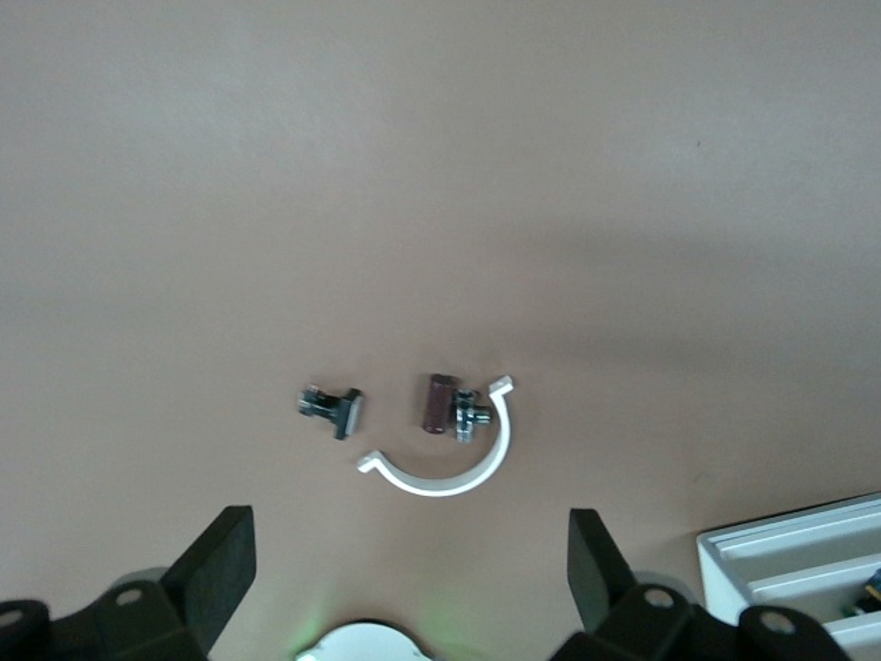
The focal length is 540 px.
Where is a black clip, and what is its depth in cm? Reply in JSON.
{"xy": [333, 405], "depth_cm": 58.8}
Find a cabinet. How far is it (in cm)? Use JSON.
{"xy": [790, 559], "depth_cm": 64.5}
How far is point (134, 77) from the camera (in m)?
0.500
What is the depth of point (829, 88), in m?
0.513
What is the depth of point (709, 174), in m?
0.535
